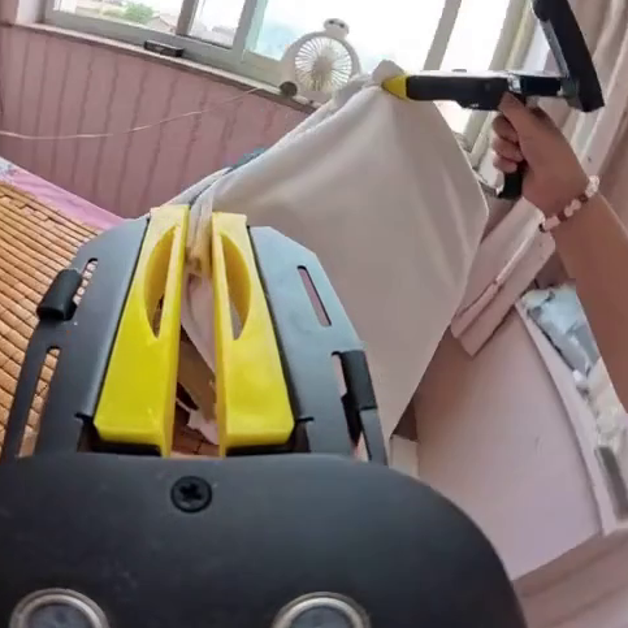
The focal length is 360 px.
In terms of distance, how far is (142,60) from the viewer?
1.063 metres

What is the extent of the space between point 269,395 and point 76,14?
1921 mm

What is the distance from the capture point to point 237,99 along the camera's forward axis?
1.166 meters

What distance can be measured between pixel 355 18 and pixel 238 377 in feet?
4.984

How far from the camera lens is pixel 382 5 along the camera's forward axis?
1.066 m

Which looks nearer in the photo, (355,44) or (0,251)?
(0,251)

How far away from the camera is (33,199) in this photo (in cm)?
74.2

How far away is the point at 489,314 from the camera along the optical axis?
132.7 centimetres

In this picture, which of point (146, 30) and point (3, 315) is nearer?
point (3, 315)

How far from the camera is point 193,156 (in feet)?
4.268

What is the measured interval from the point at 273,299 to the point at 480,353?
1463 mm

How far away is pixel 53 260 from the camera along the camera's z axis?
0.654m

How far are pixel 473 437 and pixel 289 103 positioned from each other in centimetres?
132.0

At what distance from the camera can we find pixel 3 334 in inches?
19.22

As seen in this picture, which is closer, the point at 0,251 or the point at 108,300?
the point at 108,300

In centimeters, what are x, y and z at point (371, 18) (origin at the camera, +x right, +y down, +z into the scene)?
(29.6, -107.1, 109.9)

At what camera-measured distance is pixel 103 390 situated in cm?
6.5

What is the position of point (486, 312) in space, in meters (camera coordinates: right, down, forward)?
(0.643, 0.025, 1.338)

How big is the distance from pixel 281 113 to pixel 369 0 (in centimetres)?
58.5

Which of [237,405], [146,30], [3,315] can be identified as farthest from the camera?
[146,30]

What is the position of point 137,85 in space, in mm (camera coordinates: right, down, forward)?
(-674, -891, 1121)

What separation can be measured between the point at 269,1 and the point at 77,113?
97.9cm

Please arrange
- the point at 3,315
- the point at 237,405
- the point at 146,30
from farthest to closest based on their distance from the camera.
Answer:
the point at 146,30 → the point at 3,315 → the point at 237,405
